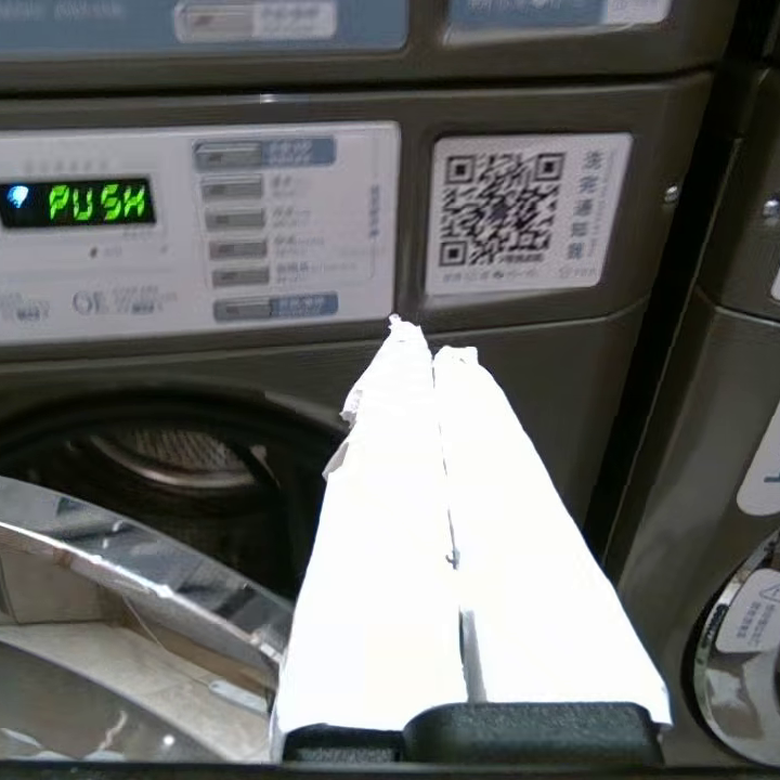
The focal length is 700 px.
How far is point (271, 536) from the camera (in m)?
0.474
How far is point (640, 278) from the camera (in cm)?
39.9
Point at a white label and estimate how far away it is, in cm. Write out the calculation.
Pixel: (525, 187)
Opposite edges: (430, 215), (615, 212)
Apparent size = sqrt((615 - 430)^2 + (215 - 212)^2) = 185 px
True size: about 9.7 cm
Distance = focal length * true size / apparent size = 700 * 9.7 / 185 = 36.7 cm
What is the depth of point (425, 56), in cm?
29.6
